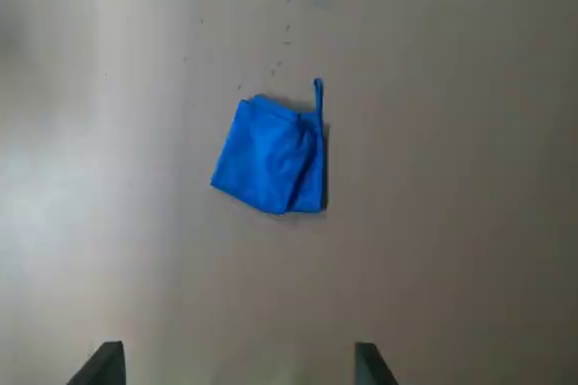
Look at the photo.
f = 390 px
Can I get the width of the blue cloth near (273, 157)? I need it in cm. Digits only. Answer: 14.8
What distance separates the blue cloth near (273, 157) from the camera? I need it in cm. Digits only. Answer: 54.7
